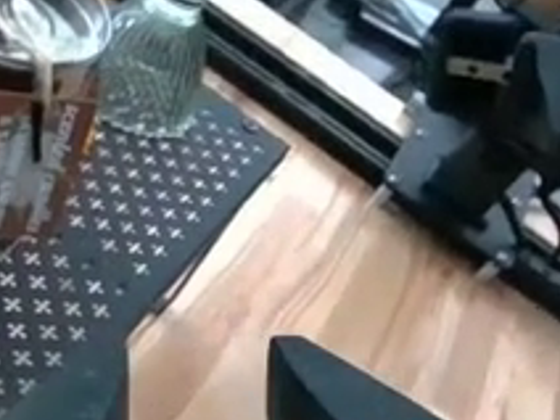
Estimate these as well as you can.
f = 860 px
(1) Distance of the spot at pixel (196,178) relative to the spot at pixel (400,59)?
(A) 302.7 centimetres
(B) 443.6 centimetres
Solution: (A)
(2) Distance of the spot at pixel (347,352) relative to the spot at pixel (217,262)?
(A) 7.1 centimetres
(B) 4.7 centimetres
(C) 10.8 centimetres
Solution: (C)
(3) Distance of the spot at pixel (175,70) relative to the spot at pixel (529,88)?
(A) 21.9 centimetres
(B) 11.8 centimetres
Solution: (A)
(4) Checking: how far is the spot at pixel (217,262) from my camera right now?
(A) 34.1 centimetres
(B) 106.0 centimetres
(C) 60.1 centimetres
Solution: (C)
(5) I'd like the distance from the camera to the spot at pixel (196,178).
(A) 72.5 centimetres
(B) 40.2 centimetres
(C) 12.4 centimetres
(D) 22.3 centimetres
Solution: (B)
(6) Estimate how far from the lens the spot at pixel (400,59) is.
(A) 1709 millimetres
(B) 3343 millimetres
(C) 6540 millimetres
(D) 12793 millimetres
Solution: (B)
